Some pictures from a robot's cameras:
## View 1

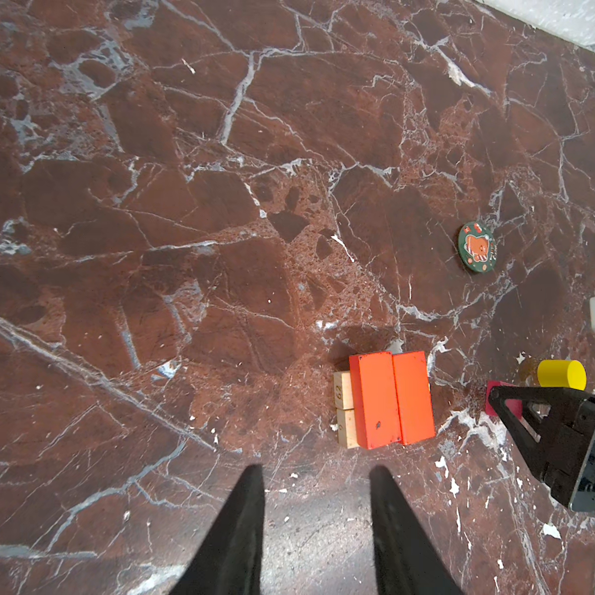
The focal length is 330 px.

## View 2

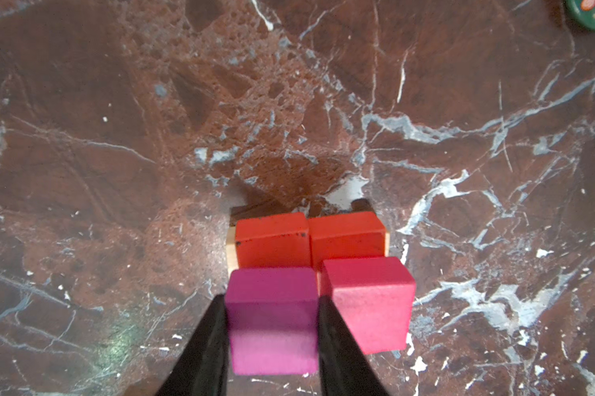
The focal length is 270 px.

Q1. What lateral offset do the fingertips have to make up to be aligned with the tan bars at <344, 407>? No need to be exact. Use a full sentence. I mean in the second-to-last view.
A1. Seen from the wrist camera, the tan bars at <344, 407> are offset from the fingertips by 2 cm to the right.

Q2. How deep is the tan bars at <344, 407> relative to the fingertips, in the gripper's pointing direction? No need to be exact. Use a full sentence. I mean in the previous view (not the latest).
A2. Measured along the approach axis, the fingertips are short of the tan bars at <344, 407> by 12 cm.

